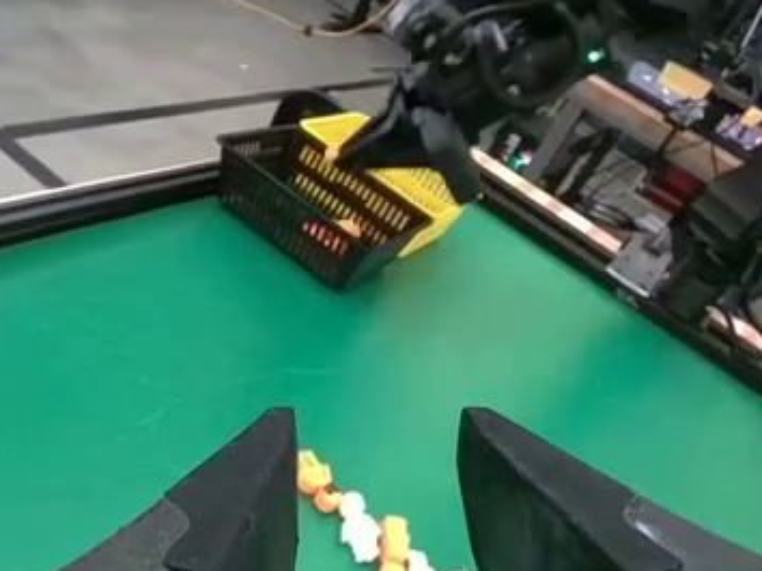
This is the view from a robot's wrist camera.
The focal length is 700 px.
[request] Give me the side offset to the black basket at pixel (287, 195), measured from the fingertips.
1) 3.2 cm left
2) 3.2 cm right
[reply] 1)
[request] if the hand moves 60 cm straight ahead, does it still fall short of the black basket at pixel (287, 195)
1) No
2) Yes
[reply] 1)
